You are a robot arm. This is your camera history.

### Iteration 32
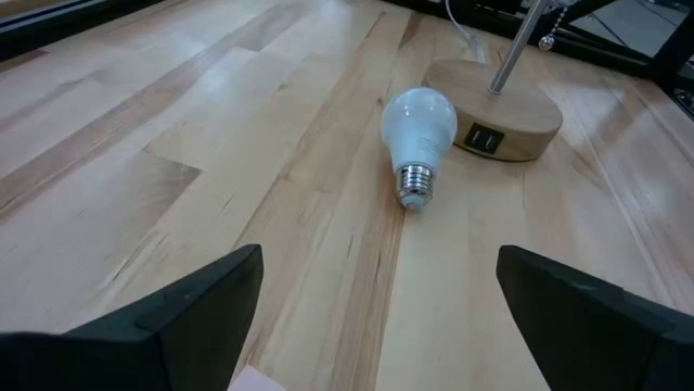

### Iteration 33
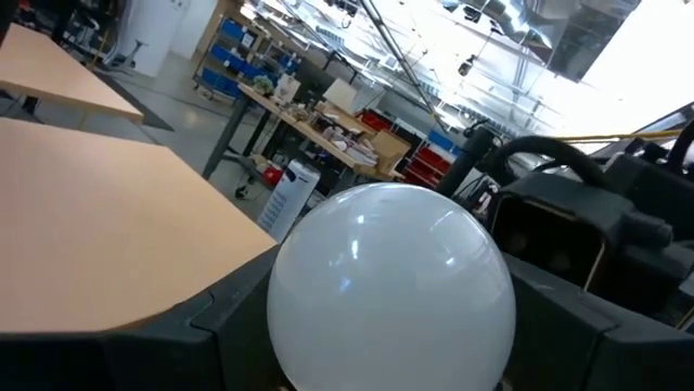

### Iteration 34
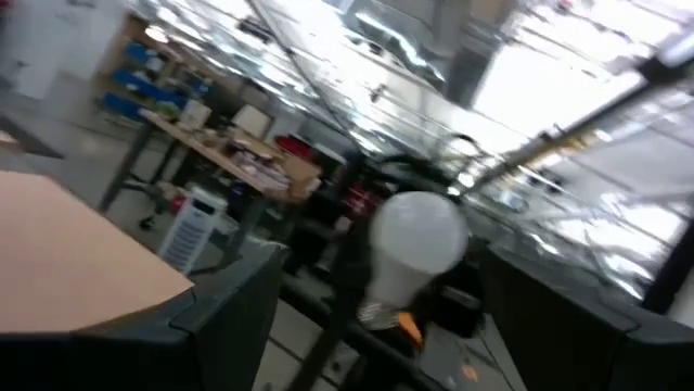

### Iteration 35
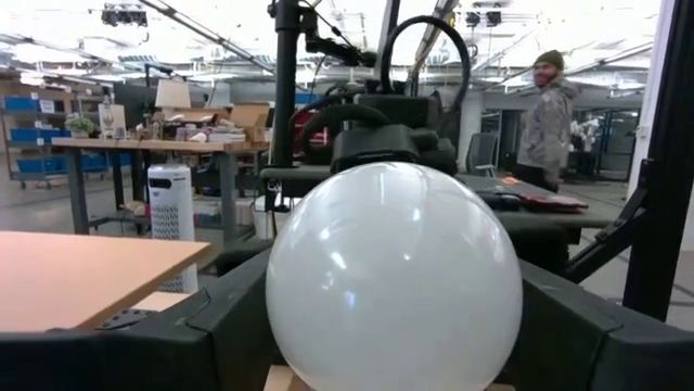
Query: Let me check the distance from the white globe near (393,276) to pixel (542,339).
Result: Approximately 3.5 centimetres
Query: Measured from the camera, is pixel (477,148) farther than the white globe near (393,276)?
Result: Yes
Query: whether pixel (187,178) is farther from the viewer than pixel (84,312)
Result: Yes
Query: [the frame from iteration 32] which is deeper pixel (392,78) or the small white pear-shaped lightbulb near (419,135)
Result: Pixel (392,78)
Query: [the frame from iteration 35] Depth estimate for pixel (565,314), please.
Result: Approximately 6.6 centimetres
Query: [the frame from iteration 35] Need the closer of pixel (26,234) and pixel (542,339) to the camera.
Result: Pixel (542,339)
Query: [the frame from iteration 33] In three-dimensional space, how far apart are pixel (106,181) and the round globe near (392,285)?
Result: Approximately 104.1 centimetres
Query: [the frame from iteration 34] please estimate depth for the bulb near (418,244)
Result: Approximately 22.6 centimetres
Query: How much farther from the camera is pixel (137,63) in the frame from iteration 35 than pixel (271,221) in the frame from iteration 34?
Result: 211.8 centimetres
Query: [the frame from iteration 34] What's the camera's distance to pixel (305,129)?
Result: Approximately 550.1 centimetres
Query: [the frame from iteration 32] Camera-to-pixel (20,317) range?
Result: Approximately 15.4 centimetres
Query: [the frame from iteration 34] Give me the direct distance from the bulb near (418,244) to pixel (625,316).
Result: Approximately 16.3 centimetres
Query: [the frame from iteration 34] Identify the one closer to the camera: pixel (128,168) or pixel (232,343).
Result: Pixel (232,343)
